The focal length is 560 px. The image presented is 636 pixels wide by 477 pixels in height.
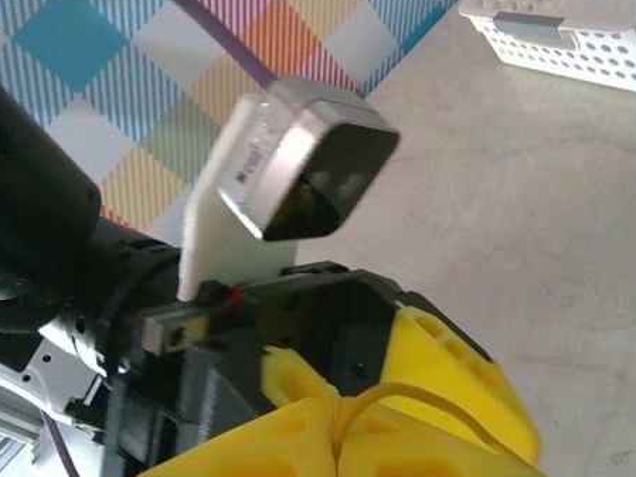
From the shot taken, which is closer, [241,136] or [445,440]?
[445,440]

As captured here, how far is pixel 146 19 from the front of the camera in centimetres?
63.7

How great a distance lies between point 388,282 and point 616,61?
340 mm

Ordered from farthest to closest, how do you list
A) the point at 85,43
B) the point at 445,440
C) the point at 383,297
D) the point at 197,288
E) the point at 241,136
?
the point at 85,43 > the point at 383,297 > the point at 197,288 > the point at 241,136 > the point at 445,440

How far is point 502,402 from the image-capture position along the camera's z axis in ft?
0.573

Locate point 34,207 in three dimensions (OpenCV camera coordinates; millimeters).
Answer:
(-90, -10, 176)

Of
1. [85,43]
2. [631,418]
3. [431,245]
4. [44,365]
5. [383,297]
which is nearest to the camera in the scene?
[383,297]

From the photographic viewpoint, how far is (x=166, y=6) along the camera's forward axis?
641mm

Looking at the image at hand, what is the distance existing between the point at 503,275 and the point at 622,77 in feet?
0.620

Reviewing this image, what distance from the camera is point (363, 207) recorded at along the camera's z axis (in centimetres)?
59.6

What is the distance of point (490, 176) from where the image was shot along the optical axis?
501mm

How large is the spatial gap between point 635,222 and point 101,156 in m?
0.575

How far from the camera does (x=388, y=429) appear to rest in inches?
3.13

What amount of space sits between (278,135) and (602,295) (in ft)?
1.020

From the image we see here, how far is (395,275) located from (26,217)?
1.217ft

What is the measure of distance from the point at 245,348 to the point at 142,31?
0.596 meters

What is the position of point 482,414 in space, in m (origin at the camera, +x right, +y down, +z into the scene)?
(0.052, 0.055, 0.176)

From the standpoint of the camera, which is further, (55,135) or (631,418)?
(55,135)

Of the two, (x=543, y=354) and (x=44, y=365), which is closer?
(x=543, y=354)

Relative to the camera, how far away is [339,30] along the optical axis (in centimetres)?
74.1

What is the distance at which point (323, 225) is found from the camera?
17.4 centimetres

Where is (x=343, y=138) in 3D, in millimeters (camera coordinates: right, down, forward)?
(7, -27, 146)

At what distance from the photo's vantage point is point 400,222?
54.4 cm
